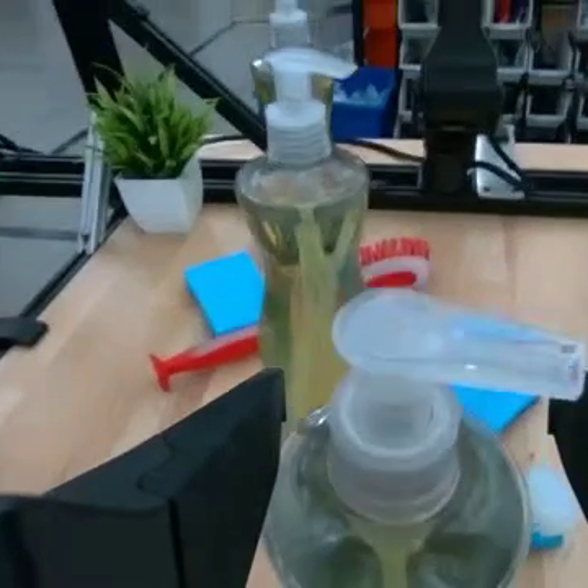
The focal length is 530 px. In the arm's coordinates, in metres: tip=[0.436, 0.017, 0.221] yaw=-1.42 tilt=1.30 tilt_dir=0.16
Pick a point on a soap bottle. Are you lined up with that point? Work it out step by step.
Soap bottle: at (302, 187)
Spot straight below the gripper: (412, 385)
Gap right in the image ≈ -0.038 m
Gap up in the image ≈ 0.139 m
Image right, in the arm's axes = (cos(yaw), sin(yaw)) = (cos(-1.42), sin(-1.42)) = (0.150, -0.989)
Image up, in the arm's axes = (-sin(yaw), cos(yaw)) = (0.989, 0.150)
Move = gap right × image right + gap up × image up = -0.038 × (0.150, -0.989) + 0.139 × (0.989, 0.150) = (0.132, 0.058) m
Goal = tip + move = (0.436, 0.017) + (0.132, 0.058) = (0.568, 0.075) m
Length of the move = √(0.132² + 0.058²) = 0.144 m
Lined up (within 0.02 m)? 0.144 ≥ 0.02, so no
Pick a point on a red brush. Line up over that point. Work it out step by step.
Red brush: at (394, 260)
Spot straight below the gripper: (412, 385)
Gap right in the image ≈ 0.010 m (measured in the arm's xy plane; from this camera angle, the point appears left of the landing spot)
Gap up in the image ≈ 0.322 m
Image right, in the arm's axes = (cos(yaw), sin(yaw)) = (cos(-1.42), sin(-1.42)) = (0.150, -0.989)
Image up, in the arm's axes = (-sin(yaw), cos(yaw)) = (0.989, 0.150)
Move = gap right × image right + gap up × image up = 0.010 × (0.150, -0.989) + 0.322 × (0.989, 0.150) = (0.320, 0.038) m
Goal = tip + move = (0.436, 0.017) + (0.320, 0.038) = (0.756, 0.055) m
Length of the move = √(0.320² + 0.038²) = 0.322 m
Lined up to begin with (within 0.02 m)? 0.322 ≥ 0.02, so no
